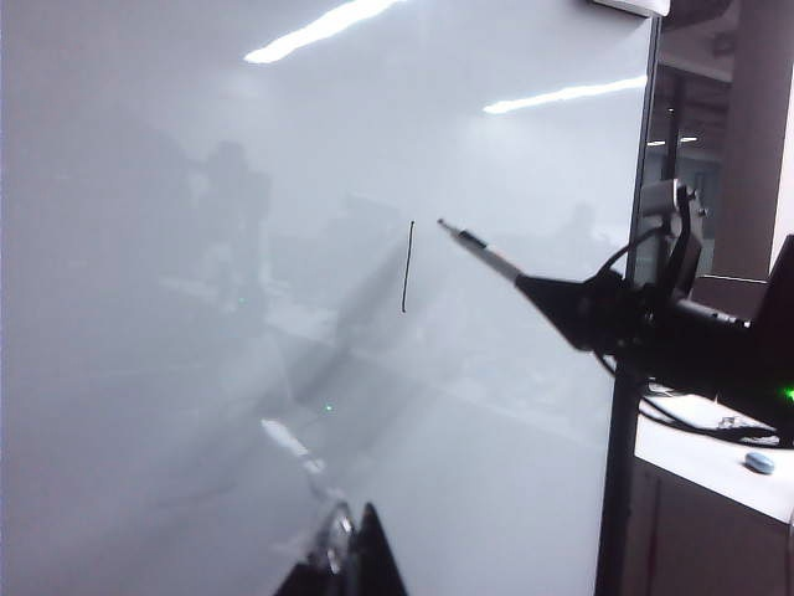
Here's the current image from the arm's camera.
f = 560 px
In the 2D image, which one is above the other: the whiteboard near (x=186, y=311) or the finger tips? In the 2D image, the whiteboard near (x=186, y=311) is above the finger tips.
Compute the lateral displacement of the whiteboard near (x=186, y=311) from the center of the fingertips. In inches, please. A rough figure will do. 6 in left to line up with the whiteboard near (x=186, y=311).
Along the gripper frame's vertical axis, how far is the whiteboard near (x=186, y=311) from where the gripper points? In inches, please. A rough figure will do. In the end effector's frame, the vertical correction needed to align with the whiteboard near (x=186, y=311) is 5 in down.
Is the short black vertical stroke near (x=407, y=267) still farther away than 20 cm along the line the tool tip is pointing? Yep
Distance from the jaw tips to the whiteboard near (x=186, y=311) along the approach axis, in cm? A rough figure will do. 29 cm more.
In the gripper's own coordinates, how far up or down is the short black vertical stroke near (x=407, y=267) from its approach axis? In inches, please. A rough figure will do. For the arm to point straight at the short black vertical stroke near (x=407, y=267), its up/down shift in the gripper frame is 6 in down.
